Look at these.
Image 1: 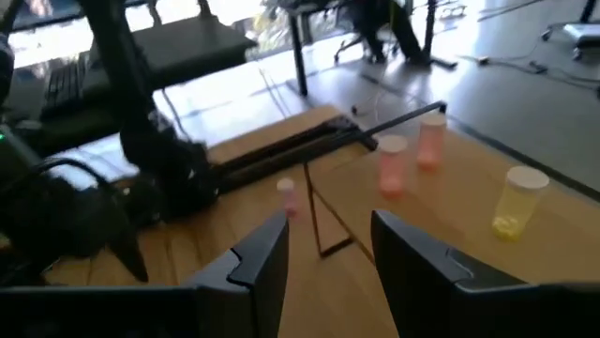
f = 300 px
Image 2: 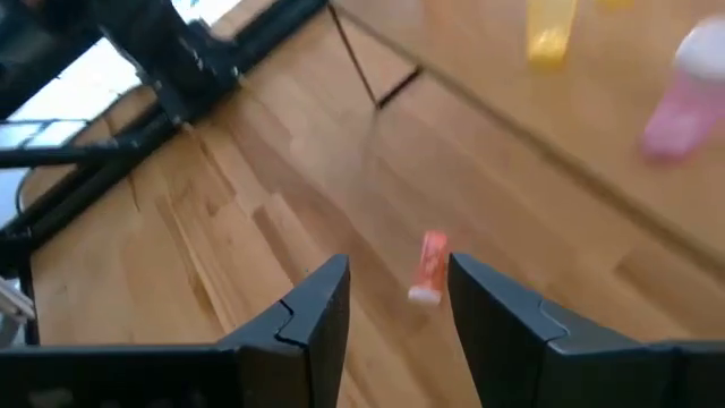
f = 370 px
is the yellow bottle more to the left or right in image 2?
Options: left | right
right
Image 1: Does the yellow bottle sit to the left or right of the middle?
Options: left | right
right
